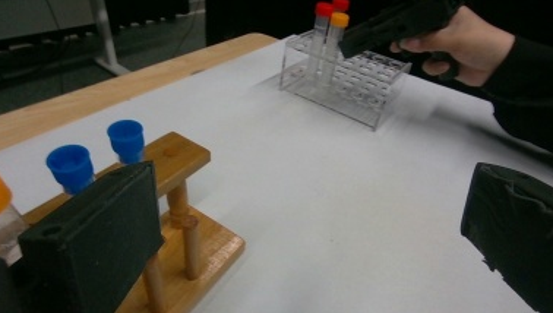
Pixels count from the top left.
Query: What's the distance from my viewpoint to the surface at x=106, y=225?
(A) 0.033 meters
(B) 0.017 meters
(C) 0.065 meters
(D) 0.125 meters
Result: (C) 0.065 meters
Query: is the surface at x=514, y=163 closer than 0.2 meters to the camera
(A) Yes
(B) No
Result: (B) No
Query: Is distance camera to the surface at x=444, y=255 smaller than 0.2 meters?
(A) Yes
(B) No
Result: (B) No
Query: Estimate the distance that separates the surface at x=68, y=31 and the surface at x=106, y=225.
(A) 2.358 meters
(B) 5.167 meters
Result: (A) 2.358 meters
